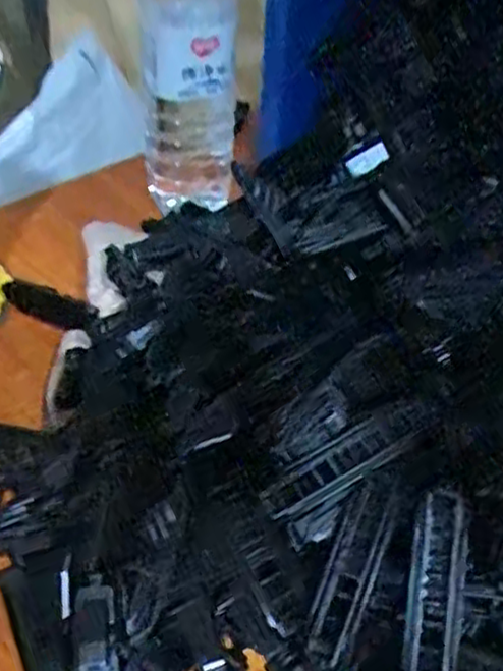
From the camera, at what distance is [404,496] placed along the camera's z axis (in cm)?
29.9

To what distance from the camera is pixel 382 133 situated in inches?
15.79

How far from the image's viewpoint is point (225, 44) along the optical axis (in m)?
0.522

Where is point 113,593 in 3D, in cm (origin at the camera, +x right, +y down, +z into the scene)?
(-5.9, 11.1, 32.0)

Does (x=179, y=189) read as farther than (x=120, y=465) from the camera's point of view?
Yes

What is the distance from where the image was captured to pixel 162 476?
34.5 cm

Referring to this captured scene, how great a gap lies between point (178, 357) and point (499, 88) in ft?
0.738

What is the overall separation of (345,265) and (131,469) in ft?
0.468

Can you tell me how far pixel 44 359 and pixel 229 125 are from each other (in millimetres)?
240

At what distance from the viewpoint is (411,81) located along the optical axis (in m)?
0.412

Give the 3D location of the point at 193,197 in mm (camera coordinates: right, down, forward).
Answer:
(-47, -112, 603)

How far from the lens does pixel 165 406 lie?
36.4 cm

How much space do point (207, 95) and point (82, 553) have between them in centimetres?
34.1

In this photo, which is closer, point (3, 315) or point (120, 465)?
point (120, 465)

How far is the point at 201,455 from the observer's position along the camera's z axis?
0.341 m

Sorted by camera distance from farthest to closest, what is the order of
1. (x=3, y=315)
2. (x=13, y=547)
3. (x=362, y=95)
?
(x=3, y=315) → (x=362, y=95) → (x=13, y=547)

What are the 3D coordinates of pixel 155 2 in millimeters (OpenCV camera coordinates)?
(-69, -238, 531)

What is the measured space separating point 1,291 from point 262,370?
23.2cm

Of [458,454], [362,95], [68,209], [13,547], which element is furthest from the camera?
[68,209]

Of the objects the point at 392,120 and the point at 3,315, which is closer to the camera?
the point at 392,120

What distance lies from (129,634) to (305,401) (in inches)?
4.82

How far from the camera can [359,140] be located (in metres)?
0.395

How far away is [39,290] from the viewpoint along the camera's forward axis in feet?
1.629
